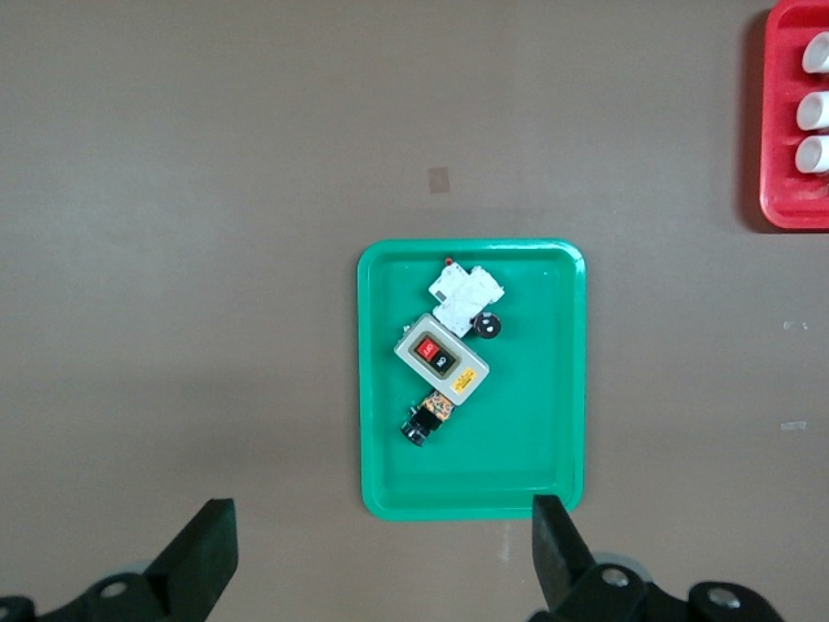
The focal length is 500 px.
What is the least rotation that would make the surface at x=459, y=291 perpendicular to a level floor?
88 degrees.

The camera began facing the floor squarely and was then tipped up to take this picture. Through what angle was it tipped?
4 degrees.

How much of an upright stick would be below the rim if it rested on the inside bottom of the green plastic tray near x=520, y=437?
3 cm.

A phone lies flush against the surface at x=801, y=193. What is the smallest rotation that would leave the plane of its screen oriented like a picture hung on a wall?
88 degrees.

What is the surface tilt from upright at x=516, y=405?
89 degrees.

